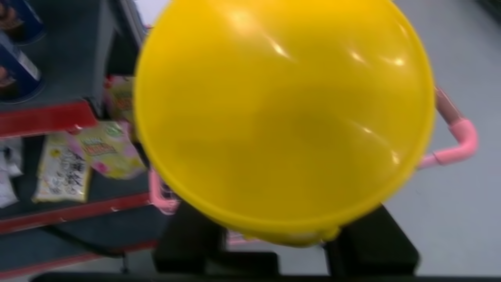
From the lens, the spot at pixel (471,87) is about 1.67 m away.
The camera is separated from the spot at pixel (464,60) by 1.77 m.
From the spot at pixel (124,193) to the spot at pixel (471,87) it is 2.06 m.
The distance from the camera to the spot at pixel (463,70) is 1.73 m.
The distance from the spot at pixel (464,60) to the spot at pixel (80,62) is 2.24 m.
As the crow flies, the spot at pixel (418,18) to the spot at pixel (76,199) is 2.36 m.
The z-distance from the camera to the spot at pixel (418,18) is 1.92 m.
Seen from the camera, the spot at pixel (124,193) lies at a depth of 0.74 m.
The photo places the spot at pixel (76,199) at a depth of 0.72 m.
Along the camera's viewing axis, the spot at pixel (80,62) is 0.41 m out.
